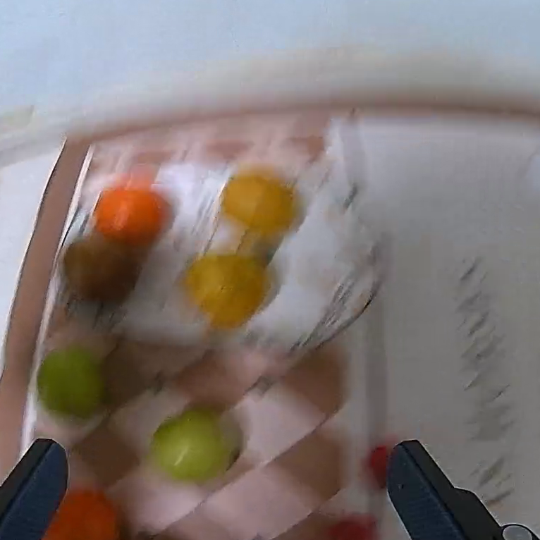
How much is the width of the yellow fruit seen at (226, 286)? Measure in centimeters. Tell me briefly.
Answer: In reality, the yellow fruit seen at (226, 286) is 5.2 cm wide.
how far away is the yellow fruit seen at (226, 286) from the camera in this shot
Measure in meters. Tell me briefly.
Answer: In camera coordinates, the yellow fruit seen at (226, 286) has a depth of 0.294 m.
